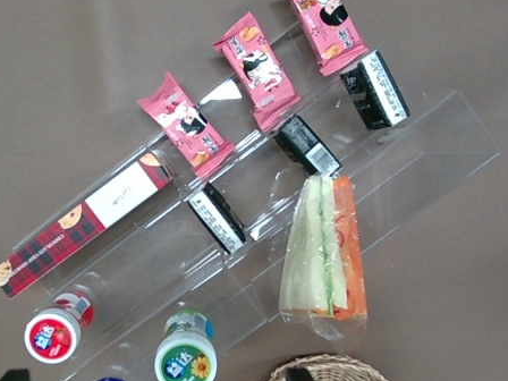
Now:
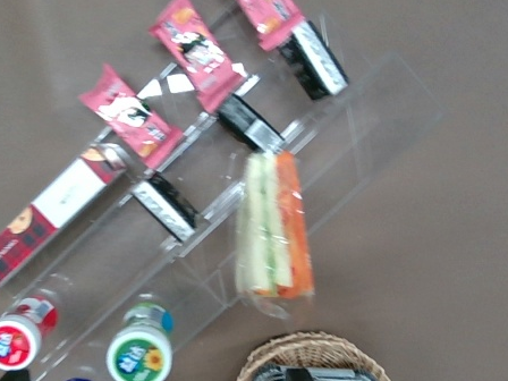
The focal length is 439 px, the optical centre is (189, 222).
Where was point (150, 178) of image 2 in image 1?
[203, 188]
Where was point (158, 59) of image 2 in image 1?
[215, 72]
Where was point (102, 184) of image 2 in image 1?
[155, 189]
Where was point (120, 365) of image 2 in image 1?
[168, 369]
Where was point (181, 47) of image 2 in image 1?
[244, 64]
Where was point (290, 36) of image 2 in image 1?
[357, 65]
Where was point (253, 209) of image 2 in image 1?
[311, 229]
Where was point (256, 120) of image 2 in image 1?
[316, 143]
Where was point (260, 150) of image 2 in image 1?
[318, 172]
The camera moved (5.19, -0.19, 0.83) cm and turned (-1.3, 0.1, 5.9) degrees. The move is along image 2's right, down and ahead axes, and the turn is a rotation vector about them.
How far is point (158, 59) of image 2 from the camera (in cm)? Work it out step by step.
In image 1: (215, 72)
Lens distortion: small
With the camera's turn undone = (215, 72) rotated by (1.3, -0.1, -5.9) degrees = (198, 59)
Shift in x = 198 - 158 = 40 px
Pixels from centre = 198 - 189 = 9 px
Depth = (focal length × move right - pixels from centre × move ahead) / shift = (439 × 5.19 - 9 × 0.83) / 40 = (2278.41 - 7.47) / 40 = 2270.94 / 40 = 56.8 cm
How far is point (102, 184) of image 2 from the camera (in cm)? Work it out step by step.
In image 1: (155, 189)
Lens distortion: small
With the camera's turn undone = (155, 189) rotated by (1.3, -0.1, -5.9) degrees = (150, 183)
Shift in x = 150 - 102 = 48 px
Pixels from centre = 150 - 189 = -39 px
Depth = (focal length × move right - pixels from centre × move ahead) / shift = (439 × 5.19 - (-39) × 0.83) / 48 = (2278.41 - (-32.37)) / 48 = 2310.78 / 48 = 48.1 cm
